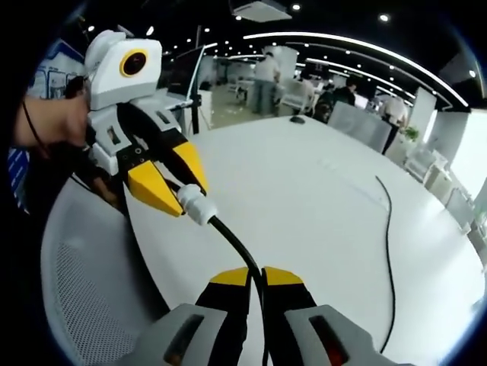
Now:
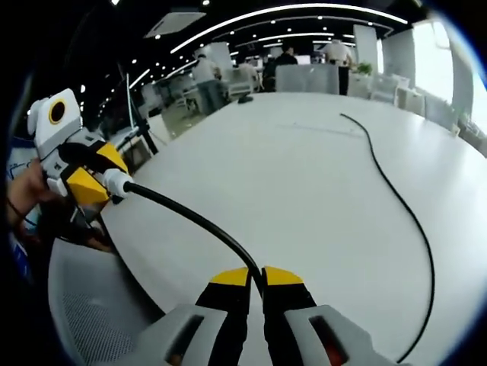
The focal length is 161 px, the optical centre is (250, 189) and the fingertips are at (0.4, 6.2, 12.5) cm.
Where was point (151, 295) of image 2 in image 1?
[156, 283]
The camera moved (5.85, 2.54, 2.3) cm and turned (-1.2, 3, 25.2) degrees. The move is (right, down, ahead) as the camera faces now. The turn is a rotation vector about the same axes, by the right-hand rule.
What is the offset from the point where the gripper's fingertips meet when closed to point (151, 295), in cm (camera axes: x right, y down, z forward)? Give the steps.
Match in image 1: (156, 283)
Lens distortion: too large to triangulate
Estimated depth ≈ 18.3 cm
Right of the camera ≈ -16.3 cm
Down from the camera ≈ 17.3 cm
Offset = (right, down, depth) - fingertips = (-16.3, 17.3, 18.3) - (0.4, 6.2, 12.5) = (-16.7, 11.1, 5.8) cm
Between the fingers? no
